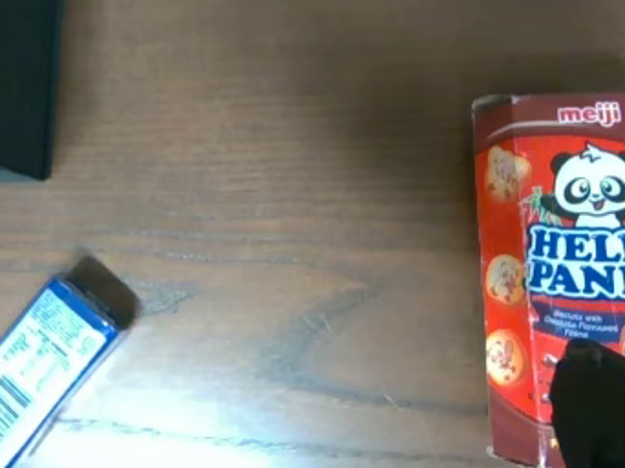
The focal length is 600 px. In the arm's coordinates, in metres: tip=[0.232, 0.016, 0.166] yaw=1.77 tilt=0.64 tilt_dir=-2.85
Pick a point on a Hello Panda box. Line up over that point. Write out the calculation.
Hello Panda box: at (569, 147)
Going straight down, the gripper lands at: (290, 326)
Gap right in the picture ≈ 0.110 m
Gap up in the picture ≈ 0.071 m
Picture right, in the arm's axes = (cos(yaw), sin(yaw)) = (cos(1.77), sin(1.77)) = (-0.198, 0.980)
Picture up, in the arm's axes = (-sin(yaw), cos(yaw)) = (-0.980, -0.198)
Move = gap right × picture right + gap up × picture up = 0.110 × (-0.198, 0.980) + 0.071 × (-0.980, -0.198) = (-0.091, 0.094) m
New position = tip + move = (0.232, 0.016) + (-0.091, 0.094) = (0.141, 0.110) m
Length of the move = √((-0.091)² + 0.094²) = 0.131 m
Lined up before moving (within 0.02 m)? 0.131 ≥ 0.02, so no
